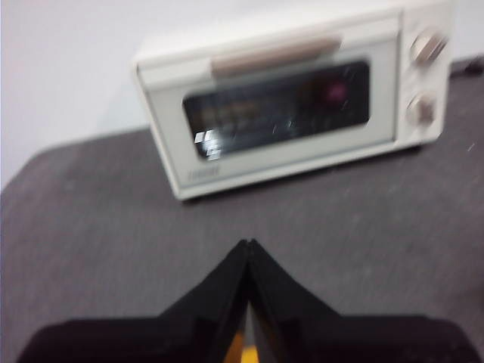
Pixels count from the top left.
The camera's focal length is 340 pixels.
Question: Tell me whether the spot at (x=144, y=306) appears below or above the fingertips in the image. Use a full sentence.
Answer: The spot at (x=144, y=306) appears below the fingertips in the image.

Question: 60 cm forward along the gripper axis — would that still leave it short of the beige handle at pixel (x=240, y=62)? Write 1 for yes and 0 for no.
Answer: 0

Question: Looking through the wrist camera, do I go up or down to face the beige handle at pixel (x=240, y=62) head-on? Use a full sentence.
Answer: Aiming the end effector at the beige handle at pixel (x=240, y=62) requires, in the camera image, a move up.

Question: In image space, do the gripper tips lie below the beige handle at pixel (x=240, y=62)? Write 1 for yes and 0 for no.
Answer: 1.

